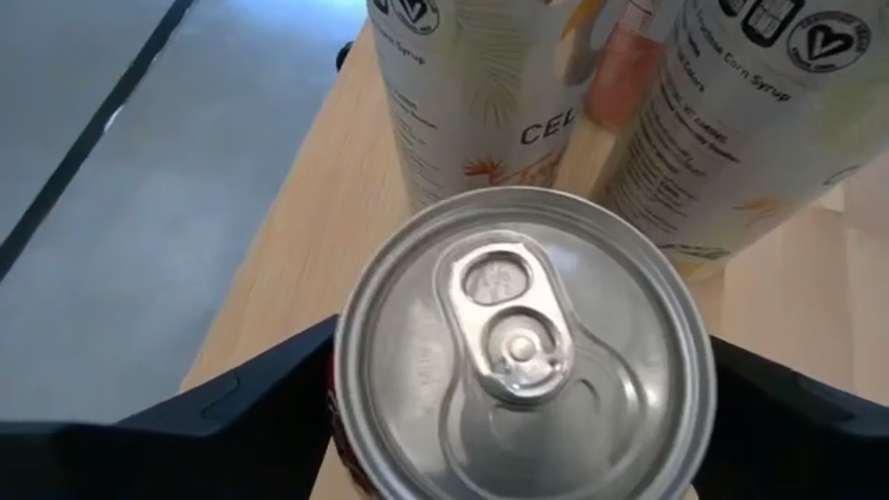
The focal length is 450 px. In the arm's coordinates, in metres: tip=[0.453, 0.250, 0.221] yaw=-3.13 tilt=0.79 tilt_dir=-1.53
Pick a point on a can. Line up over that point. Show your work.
Can: at (522, 356)
Where the gripper would land: (490, 333)
Error right in the picture ≈ 0.002 m
Error up in the picture ≈ -0.015 m
Picture right, in the arm's axes = (cos(yaw), sin(yaw)) = (cos(-3.13), sin(-3.13)) = (-1.000, -0.012)
Picture up, in the arm's axes = (-sin(yaw), cos(yaw)) = (0.012, -1.000)
Move = error right × picture right + error up × picture up = 0.002 × (-1.000, -0.012) + (-0.015) × (0.012, -1.000) = (-0.002, 0.015) m
Goal = tip + move = (0.453, 0.250) + (-0.002, 0.015) = (0.451, 0.265) m
Distance to move = √((-0.002)² + 0.015²) = 0.015 m
Lined up before moving (within 0.02 m)? 0.015 < 0.02, so yes
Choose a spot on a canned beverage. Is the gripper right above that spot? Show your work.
Canned beverage: at (489, 60)
Where the gripper would land: (490, 333)
Error right in the picture ≈ -0.001 m
Error up in the picture ≈ 0.040 m
Picture right, in the arm's axes = (cos(yaw), sin(yaw)) = (cos(-3.13), sin(-3.13)) = (-1.000, -0.012)
Picture up, in the arm's axes = (-sin(yaw), cos(yaw)) = (0.012, -1.000)
Move = error right × picture right + error up × picture up = -0.001 × (-1.000, -0.012) + 0.040 × (0.012, -1.000) = (0.001, -0.040) m
Goal = tip + move = (0.453, 0.250) + (0.001, -0.040) = (0.454, 0.210) m
Distance to move = √(0.001² + (-0.040)²) = 0.040 m
Lined up (within 0.02 m)? 0.040 ≥ 0.02, so no
